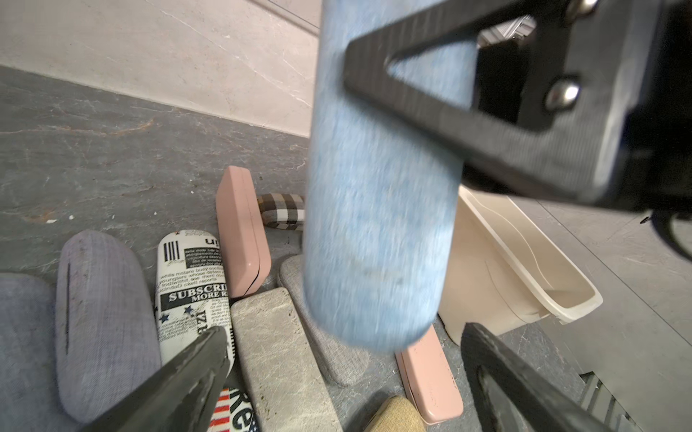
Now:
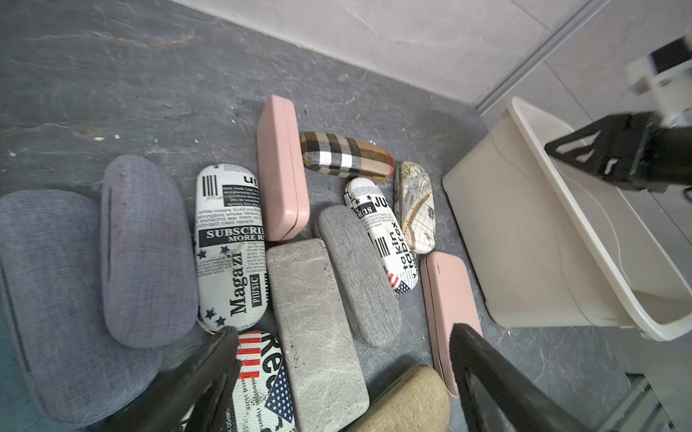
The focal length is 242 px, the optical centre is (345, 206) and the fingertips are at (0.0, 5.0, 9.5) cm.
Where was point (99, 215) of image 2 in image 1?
[54, 291]
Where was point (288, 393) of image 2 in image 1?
out of view
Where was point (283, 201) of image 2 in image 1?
[244, 257]
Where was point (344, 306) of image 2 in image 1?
[311, 348]
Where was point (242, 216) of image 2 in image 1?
[205, 275]
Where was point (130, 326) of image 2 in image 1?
[91, 395]
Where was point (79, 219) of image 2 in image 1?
[31, 299]
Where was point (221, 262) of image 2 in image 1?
[184, 323]
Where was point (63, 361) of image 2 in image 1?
out of view
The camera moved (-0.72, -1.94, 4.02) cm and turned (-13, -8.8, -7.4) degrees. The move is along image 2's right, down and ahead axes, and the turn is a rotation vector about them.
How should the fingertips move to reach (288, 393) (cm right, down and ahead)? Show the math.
In image 1: out of view, so can't triangulate
Depth by eye ≈ 20.4 cm
Right of the camera ≈ -4.8 cm
Down from the camera ≈ 14.8 cm
From the fingertips = (right, down, depth) - fingertips = (-4.8, 14.8, 20.4) - (0.0, 5.0, 9.5) = (-4.8, 9.8, 10.9) cm
Between the fingers? no
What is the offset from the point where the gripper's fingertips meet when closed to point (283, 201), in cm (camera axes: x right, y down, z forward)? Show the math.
In image 1: (244, 257)
Lens distortion: small, but non-square pixels can throw off triangulation
Depth by eye ≈ 23.8 cm
Right of the camera = (x - centre x) · depth / focal length = (283 - 345) · 23.8 / 242 = -6.1 cm
Down from the camera = (y - centre y) · depth / focal length = (201 - 206) · 23.8 / 242 = -0.5 cm
From the fingertips = (right, down, depth) - fingertips = (-6.1, -0.5, 23.8) - (0.0, 5.0, 9.5) = (-6.1, -5.5, 14.3) cm
Between the fingers? no
